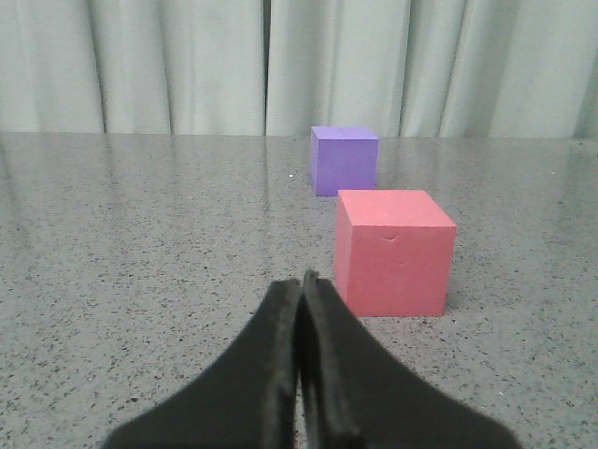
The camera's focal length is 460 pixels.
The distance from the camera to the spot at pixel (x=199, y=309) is twenty-eight centimetres.
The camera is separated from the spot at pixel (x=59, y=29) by sixty-four centimetres.
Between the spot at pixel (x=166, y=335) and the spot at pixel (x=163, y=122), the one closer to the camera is the spot at pixel (x=166, y=335).
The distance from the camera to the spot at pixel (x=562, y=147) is sixty-nine centimetres.
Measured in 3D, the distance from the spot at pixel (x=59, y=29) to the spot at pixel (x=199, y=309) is fifty-four centimetres.
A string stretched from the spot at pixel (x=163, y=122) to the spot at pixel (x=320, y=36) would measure twenty-seven centimetres.
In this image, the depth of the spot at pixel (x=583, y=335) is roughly twenty-seven centimetres.
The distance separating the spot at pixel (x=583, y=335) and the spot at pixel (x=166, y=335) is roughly twenty-four centimetres.
